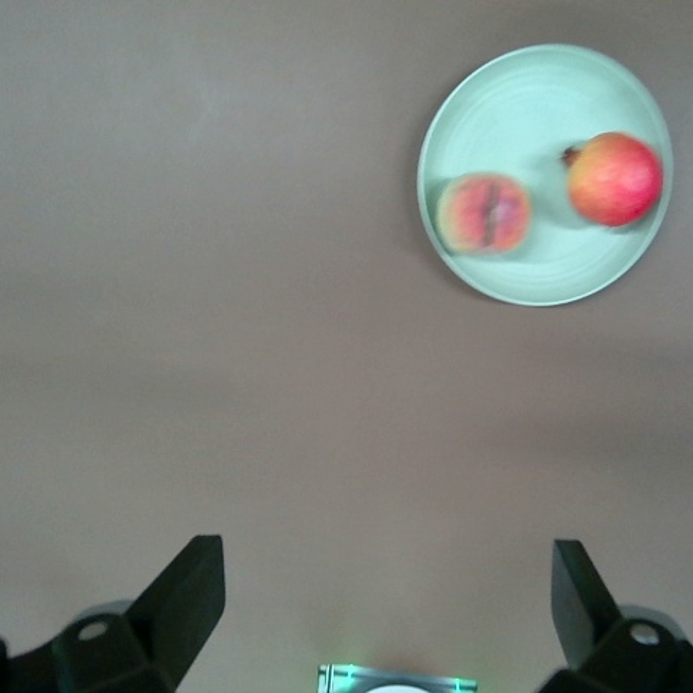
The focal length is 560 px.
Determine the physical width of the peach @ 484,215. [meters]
Roughly 0.073 m.
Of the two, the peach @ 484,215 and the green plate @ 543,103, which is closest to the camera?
The peach sits closer.
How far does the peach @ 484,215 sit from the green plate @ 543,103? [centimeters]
Straight line: 15.1 cm.
